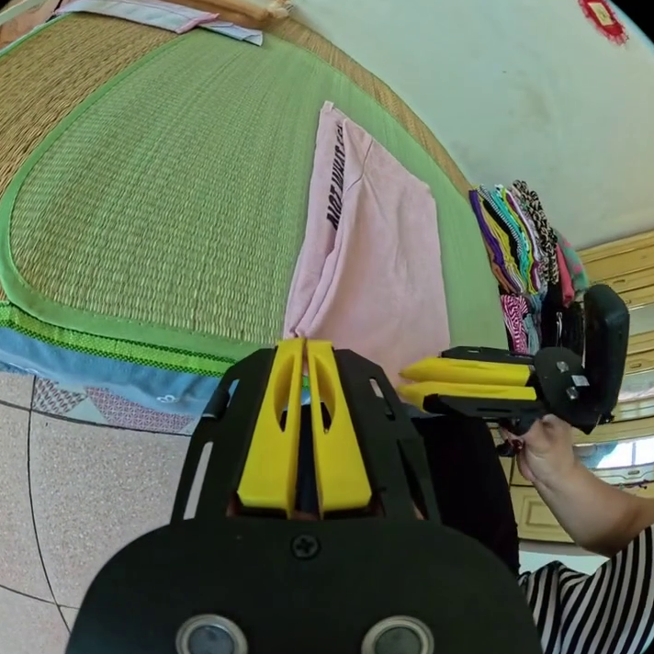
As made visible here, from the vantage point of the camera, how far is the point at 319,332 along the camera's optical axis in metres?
0.345

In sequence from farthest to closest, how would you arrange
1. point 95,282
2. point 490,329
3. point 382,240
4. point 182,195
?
point 490,329 → point 382,240 → point 182,195 → point 95,282

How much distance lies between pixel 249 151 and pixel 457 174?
1592 mm

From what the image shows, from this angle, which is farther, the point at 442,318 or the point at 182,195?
the point at 442,318

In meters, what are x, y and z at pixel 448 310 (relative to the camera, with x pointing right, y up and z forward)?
(0.344, 0.050, 0.689)

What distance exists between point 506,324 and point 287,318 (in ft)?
4.727

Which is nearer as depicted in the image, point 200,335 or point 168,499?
point 200,335

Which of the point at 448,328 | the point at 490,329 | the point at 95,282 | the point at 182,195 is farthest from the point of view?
the point at 490,329

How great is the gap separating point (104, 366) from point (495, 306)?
149.3 centimetres

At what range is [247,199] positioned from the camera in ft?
1.101

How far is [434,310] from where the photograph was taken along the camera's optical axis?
1.997ft

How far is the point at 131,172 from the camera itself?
0.228 meters

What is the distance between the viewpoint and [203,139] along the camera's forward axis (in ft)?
1.015

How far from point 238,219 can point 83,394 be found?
36.77 inches

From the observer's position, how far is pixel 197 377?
0.835 ft

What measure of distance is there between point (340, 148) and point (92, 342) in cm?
58.6

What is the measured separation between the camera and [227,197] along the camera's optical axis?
314 mm

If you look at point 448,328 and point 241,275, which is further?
point 448,328

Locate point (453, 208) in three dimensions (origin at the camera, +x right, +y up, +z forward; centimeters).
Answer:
(59.0, 55.9, 106.6)

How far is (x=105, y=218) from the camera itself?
0.662 ft

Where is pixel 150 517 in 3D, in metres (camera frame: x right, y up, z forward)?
(-0.691, -0.740, 0.678)

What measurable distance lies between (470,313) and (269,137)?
2.634ft

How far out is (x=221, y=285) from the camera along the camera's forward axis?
0.280 m
